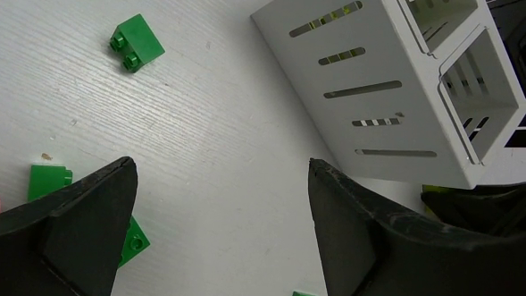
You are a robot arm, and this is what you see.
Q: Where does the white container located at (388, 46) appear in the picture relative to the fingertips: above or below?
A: The white container located at (388, 46) appears above the fingertips in the picture.
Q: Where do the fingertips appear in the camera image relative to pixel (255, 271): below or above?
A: The fingertips appear above pixel (255, 271) in the camera image.
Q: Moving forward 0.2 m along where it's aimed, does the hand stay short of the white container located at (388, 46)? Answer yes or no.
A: No
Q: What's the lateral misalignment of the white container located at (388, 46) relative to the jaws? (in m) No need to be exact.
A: My estimate is 0.11 m right.
